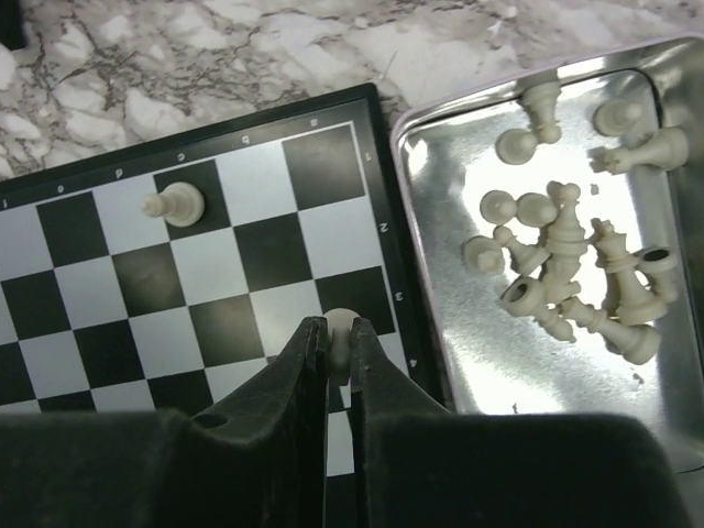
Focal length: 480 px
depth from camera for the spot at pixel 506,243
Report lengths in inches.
That's 8.4 inches.
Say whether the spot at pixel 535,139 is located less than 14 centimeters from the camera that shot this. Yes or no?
no
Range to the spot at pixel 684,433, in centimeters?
22.1 centimeters, roughly.
